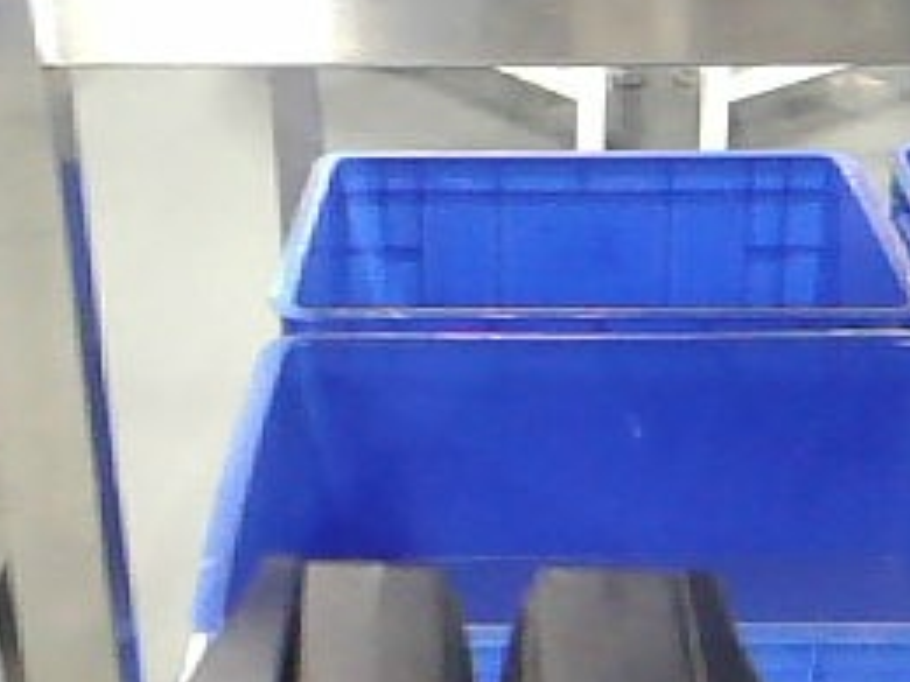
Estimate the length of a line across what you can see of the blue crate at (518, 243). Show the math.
Physical size: about 41.3 cm
Endpoints: (288, 243), (897, 243)
Apparent size = 897 - 288 = 609 px
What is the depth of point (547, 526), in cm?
108.6
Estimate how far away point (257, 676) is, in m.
0.100
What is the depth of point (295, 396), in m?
1.026
